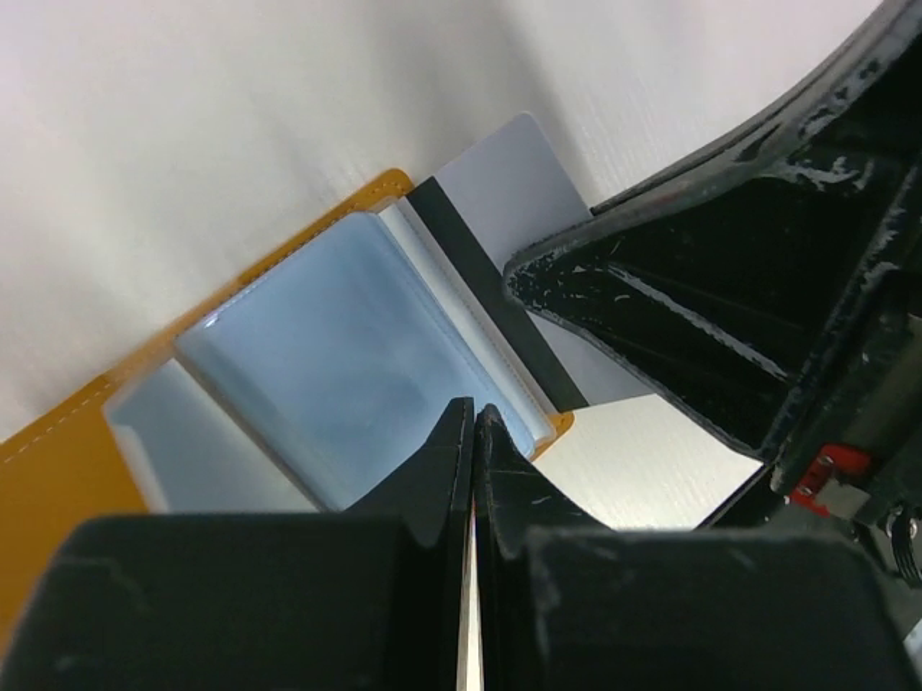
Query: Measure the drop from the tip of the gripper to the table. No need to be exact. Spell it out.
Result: Thirty-four millimetres.
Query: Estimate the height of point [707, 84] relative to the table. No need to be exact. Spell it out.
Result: Zero millimetres.
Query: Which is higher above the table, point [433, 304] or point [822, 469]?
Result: Point [822, 469].
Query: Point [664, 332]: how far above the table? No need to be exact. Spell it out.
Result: Sixty-three millimetres.
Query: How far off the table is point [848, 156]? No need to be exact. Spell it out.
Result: One hundred nine millimetres.
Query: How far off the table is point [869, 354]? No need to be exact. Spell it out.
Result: One hundred eleven millimetres.
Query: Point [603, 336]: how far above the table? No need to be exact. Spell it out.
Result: Forty-seven millimetres.
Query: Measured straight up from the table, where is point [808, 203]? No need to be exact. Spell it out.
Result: Ninety-nine millimetres.
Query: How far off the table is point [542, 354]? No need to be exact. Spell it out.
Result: Fifteen millimetres.
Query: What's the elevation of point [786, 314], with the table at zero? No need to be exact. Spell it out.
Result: Eighty-eight millimetres.
